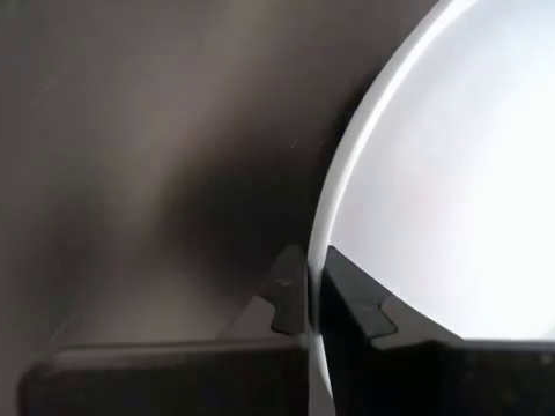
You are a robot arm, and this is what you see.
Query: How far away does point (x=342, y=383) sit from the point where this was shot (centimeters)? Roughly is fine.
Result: The camera is 8 cm from point (x=342, y=383).
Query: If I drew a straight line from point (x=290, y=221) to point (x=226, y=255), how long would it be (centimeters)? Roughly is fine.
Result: roughly 4 cm
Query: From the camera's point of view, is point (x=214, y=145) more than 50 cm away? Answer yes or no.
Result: no
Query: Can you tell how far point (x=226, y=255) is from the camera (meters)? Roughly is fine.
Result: The camera is 0.21 m from point (x=226, y=255).
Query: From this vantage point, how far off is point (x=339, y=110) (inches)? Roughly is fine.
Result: Maybe 9 in.
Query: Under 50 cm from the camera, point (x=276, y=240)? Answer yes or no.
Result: yes
